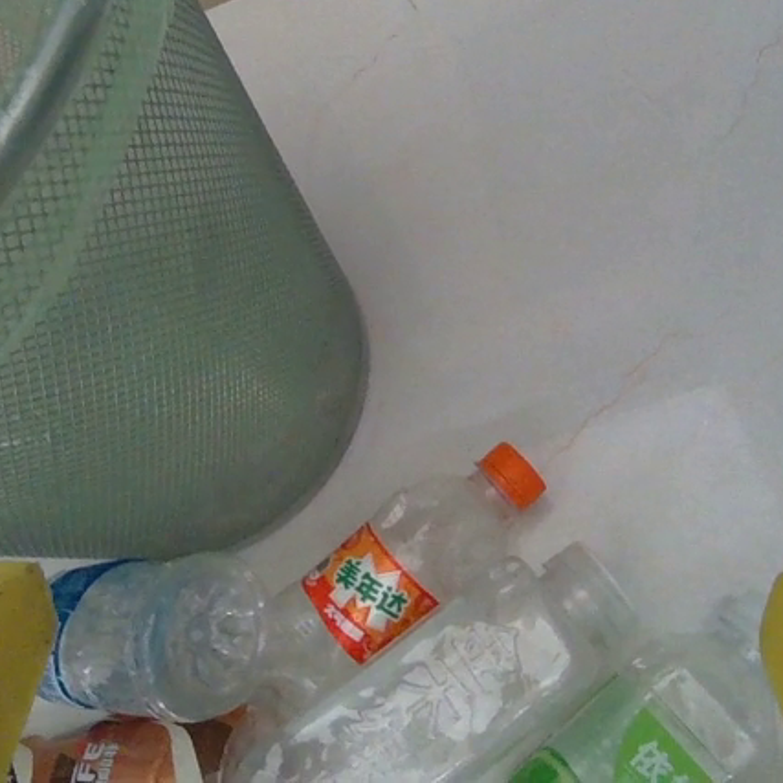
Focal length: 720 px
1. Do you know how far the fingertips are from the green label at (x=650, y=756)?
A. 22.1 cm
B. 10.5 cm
A
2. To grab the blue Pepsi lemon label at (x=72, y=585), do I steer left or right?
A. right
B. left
B
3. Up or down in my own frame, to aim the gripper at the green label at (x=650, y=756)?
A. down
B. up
A
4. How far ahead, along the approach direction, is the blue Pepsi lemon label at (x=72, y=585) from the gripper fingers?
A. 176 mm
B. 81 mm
A
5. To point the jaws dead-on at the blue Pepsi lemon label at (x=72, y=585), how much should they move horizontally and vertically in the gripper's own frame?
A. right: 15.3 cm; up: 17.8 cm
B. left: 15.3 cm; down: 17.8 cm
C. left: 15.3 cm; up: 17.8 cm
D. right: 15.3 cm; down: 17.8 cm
B
